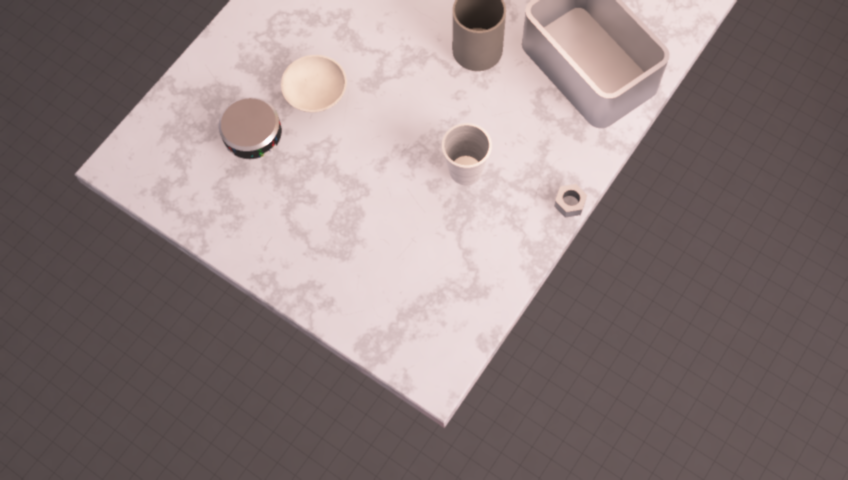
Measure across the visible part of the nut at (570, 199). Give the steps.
Actual size: about 4.9 cm
Edges: (565, 217), (576, 184)
Apparent size = sqrt((576 - 565)^2 + (217 - 184)^2) = 35 px
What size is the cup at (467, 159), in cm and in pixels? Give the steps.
Actual size: about 8.3 cm
Edges: (467, 123), (467, 184)
Apparent size = 184 - 123 = 61 px
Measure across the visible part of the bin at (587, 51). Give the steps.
Actual size: about 14.7 cm
Edges: (553, 83), (632, 12)
Apparent size = sqrt((632 - 553)^2 + (83 - 12)^2) = 106 px
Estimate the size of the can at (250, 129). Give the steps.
Actual size: about 9.0 cm
Edges: (240, 99), (260, 157)
Apparent size = sqrt((260 - 240)^2 + (157 - 99)^2) = 61 px
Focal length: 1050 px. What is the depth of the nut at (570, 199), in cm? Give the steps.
Distance = focal length * actual size / apparent size = 1050 * 4.9 / 35 = 147.0 cm
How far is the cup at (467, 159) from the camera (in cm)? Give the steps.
Distance = focal length * actual size / apparent size = 1050 * 8.3 / 61 = 142.9 cm
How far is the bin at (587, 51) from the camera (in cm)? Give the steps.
Distance = focal length * actual size / apparent size = 1050 * 14.7 / 106 = 145.6 cm
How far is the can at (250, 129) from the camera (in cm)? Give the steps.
Distance = focal length * actual size / apparent size = 1050 * 9.0 / 61 = 154.9 cm
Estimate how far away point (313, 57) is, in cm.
152.3
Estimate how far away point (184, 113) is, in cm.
151.6
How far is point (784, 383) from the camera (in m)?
2.250
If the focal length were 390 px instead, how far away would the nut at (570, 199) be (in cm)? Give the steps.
Distance = focal length * actual size / apparent size = 390 * 4.9 / 35 = 54.6 cm
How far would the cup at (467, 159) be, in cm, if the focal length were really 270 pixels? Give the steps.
Distance = focal length * actual size / apparent size = 270 * 8.3 / 61 = 36.7 cm
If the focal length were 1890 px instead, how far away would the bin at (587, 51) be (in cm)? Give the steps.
Distance = focal length * actual size / apparent size = 1890 * 14.7 / 106 = 262.1 cm
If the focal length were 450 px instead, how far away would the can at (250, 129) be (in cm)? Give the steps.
Distance = focal length * actual size / apparent size = 450 * 9.0 / 61 = 66.4 cm
